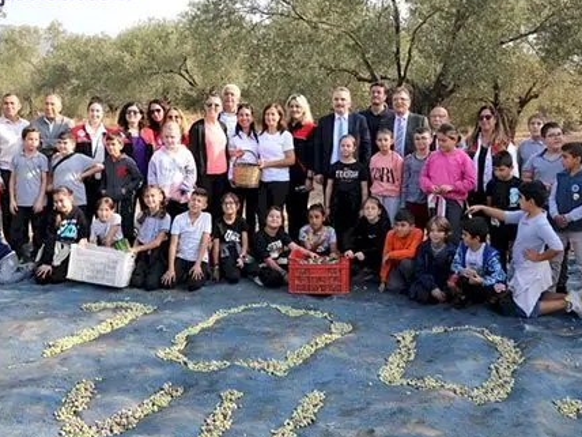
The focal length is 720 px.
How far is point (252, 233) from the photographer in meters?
8.05

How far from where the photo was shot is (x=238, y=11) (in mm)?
15618

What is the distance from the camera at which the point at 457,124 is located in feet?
64.7

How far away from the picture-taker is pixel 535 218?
20.7 feet

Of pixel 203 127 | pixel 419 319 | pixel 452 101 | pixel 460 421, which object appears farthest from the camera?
pixel 452 101

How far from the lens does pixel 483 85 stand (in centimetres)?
1460

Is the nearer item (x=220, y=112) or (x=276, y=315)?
(x=276, y=315)

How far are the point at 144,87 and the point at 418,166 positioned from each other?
22575mm

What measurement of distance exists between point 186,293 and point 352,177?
6.97 ft

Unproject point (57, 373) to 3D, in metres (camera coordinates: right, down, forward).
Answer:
(-1.61, 1.07, 4.94)

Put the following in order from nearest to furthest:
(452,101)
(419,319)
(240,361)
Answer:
(240,361) < (419,319) < (452,101)

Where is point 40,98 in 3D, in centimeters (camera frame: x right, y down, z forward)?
(-1298, -619, 3726)

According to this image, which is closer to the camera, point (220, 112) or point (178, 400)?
point (178, 400)

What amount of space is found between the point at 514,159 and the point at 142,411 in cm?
466

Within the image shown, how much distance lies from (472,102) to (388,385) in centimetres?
1403

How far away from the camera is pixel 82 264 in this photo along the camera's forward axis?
7170mm

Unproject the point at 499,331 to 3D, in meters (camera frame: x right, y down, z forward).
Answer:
(1.73, 0.94, 5.91)

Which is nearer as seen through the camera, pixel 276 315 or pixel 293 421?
pixel 293 421

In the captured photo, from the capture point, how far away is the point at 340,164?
25.0ft

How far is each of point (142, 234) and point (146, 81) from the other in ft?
71.1

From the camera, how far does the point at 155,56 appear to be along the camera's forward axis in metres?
28.0

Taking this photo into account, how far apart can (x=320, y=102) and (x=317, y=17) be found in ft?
5.92

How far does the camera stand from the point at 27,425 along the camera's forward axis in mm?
4117
